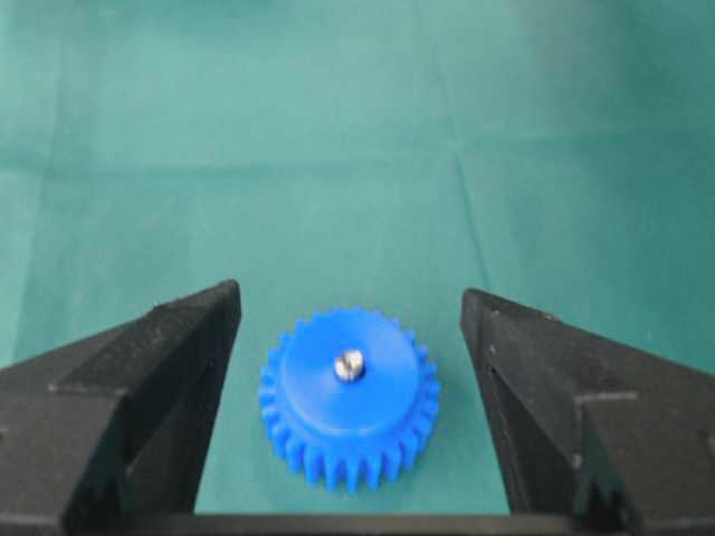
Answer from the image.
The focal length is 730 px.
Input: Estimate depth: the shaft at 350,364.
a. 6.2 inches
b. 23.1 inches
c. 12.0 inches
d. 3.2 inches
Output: c
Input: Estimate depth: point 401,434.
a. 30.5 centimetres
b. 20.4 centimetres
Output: a
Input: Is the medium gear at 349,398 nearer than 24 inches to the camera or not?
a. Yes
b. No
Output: a
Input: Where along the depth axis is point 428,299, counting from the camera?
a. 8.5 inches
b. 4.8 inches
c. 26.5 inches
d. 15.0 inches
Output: d
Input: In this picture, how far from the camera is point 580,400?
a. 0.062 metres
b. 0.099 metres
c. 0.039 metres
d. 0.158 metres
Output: b
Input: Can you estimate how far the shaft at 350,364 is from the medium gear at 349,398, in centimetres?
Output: 1.5 centimetres
